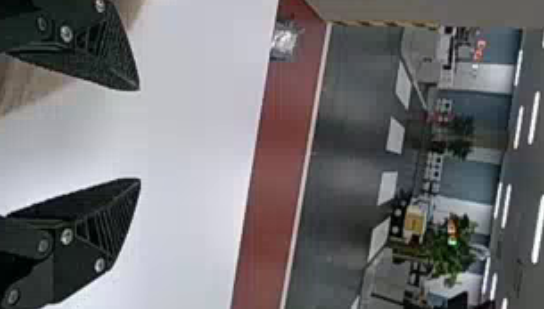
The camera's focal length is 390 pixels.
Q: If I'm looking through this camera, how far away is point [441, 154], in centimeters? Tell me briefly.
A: Point [441, 154] appears at a camera distance of 1274.6 cm.
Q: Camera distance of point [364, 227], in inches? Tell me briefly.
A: Point [364, 227] has a depth from the camera of 222.9 in.
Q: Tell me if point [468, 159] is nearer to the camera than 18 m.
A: Yes
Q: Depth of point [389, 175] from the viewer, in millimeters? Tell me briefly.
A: Point [389, 175] appears at a camera distance of 7061 mm.
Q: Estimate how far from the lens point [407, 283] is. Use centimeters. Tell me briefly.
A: In camera coordinates, point [407, 283] has a depth of 893.5 cm.
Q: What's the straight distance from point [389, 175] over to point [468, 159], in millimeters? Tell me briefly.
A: The vector from point [389, 175] to point [468, 159] has a length of 6803 mm.
